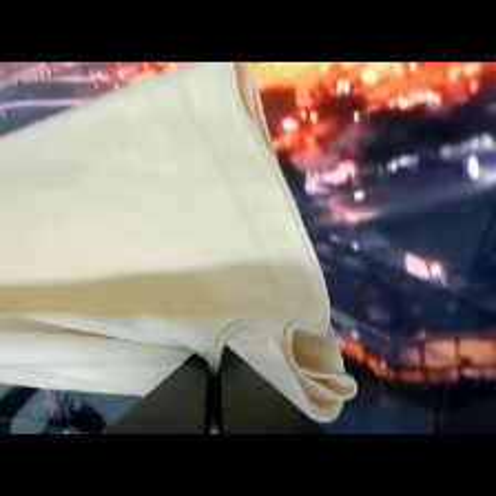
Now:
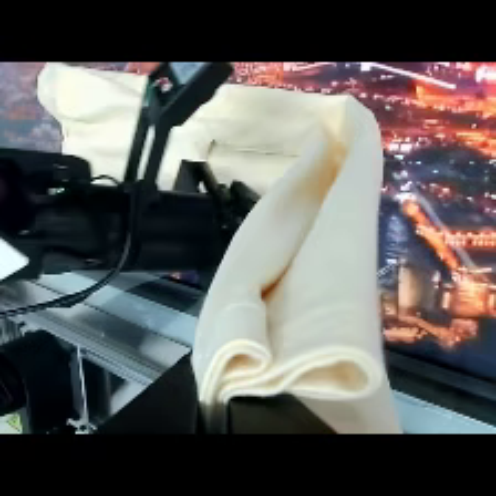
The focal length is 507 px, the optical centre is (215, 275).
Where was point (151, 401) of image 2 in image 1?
on the gripper
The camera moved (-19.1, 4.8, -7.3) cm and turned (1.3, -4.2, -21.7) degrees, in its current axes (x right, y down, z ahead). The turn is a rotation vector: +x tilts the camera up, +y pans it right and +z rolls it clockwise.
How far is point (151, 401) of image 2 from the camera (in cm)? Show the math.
Match in image 1: it moves with the camera, so can't triangulate
Depth ≈ 14.0 cm
